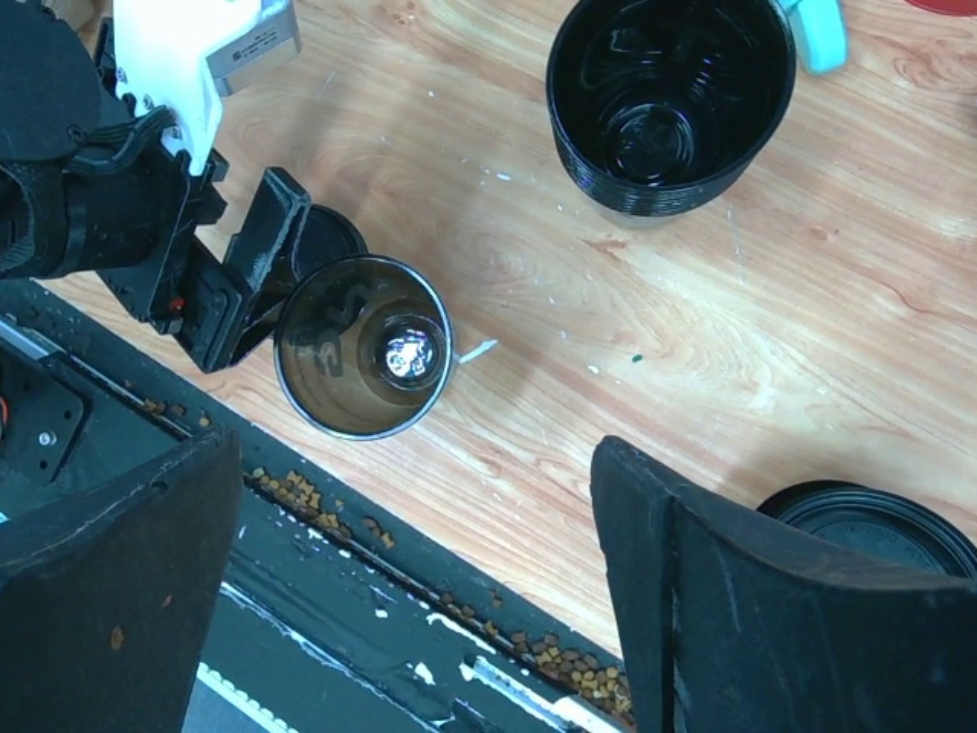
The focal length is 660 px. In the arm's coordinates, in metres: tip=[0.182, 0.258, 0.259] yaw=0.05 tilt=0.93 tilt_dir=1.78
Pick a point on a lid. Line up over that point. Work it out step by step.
Lid: pixel (858, 518)
Going straight down, the gripper lands at: (522, 408)
Error right in the image ≈ 0.157 m
Error up in the image ≈ -0.049 m
Image right, in the arm's axes = (cos(yaw), sin(yaw)) = (cos(0.05), sin(0.05)) = (0.999, 0.050)
Image up, in the arm's axes = (-sin(yaw), cos(yaw)) = (-0.050, 0.999)
Move = error right × image right + error up × image up = 0.157 × (0.999, 0.050) + (-0.049) × (-0.050, 0.999) = (0.159, -0.041) m
New position = tip + move = (0.182, 0.258) + (0.159, -0.041) = (0.341, 0.217) m
Length of the move = √(0.159² + (-0.041)²) = 0.164 m
Lined up before moving (within 0.02 m)? 0.164 ≥ 0.02, so no
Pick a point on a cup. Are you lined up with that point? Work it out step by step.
Cup: pixel (364, 327)
Going straight down, the gripper lands at: (522, 408)
Error right in the image ≈ -0.085 m
Error up in the image ≈ 0.046 m
Image right, in the arm's axes = (cos(yaw), sin(yaw)) = (cos(0.05), sin(0.05)) = (0.999, 0.050)
Image up, in the arm's axes = (-sin(yaw), cos(yaw)) = (-0.050, 0.999)
Move = error right × image right + error up × image up = -0.085 × (0.999, 0.050) + 0.046 × (-0.050, 0.999) = (-0.087, 0.042) m
New position = tip + move = (0.182, 0.258) + (-0.087, 0.042) = (0.095, 0.300) m
Length of the move = √((-0.087)² + 0.042²) = 0.097 m
Lined up (within 0.02 m)? 0.097 ≥ 0.02, so no
